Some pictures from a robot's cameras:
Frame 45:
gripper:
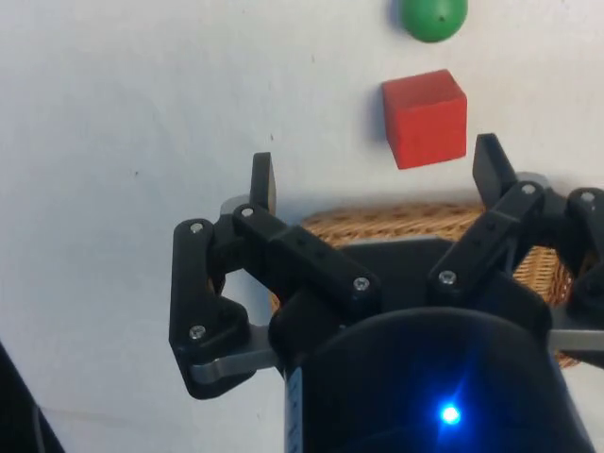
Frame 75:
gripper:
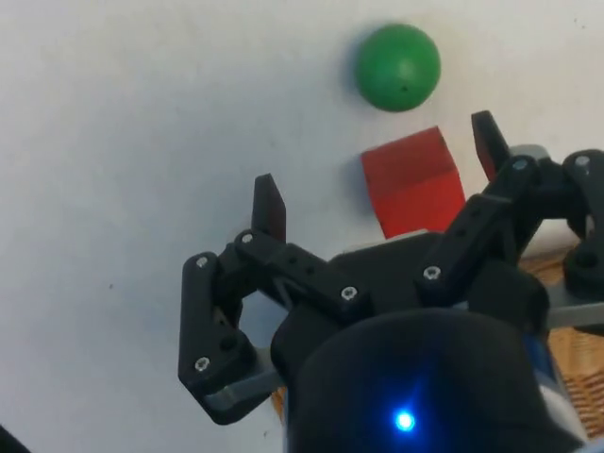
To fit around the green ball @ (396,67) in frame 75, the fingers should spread 4.3 centimeters.
